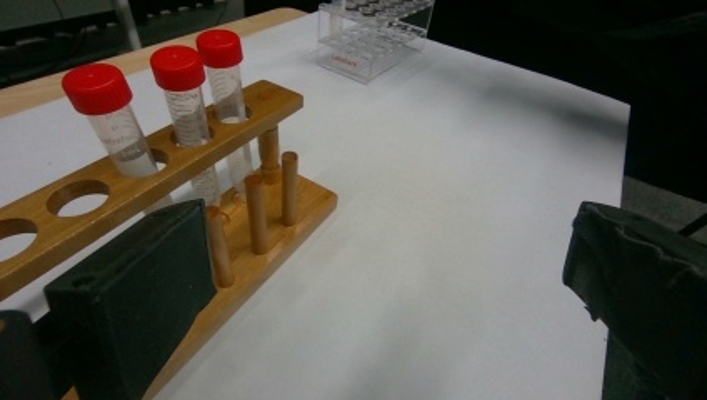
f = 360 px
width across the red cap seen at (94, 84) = 2 centimeters.
